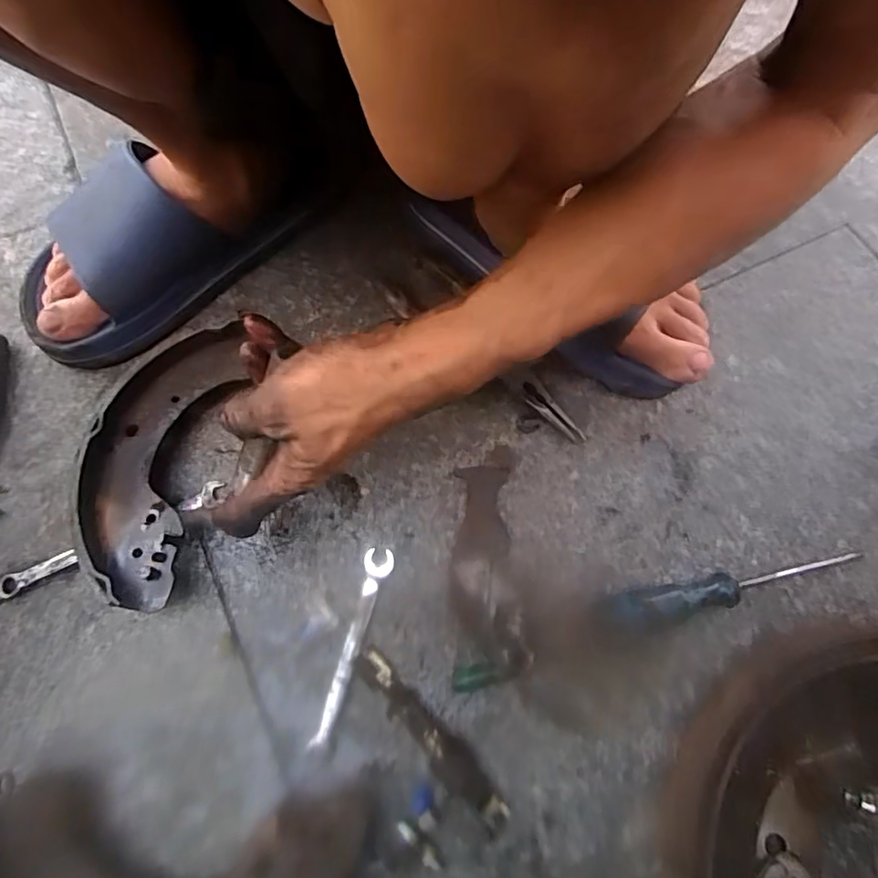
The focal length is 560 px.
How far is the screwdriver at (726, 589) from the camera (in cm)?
37.3
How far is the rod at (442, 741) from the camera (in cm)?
34.2
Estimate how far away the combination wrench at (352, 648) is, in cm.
36.2
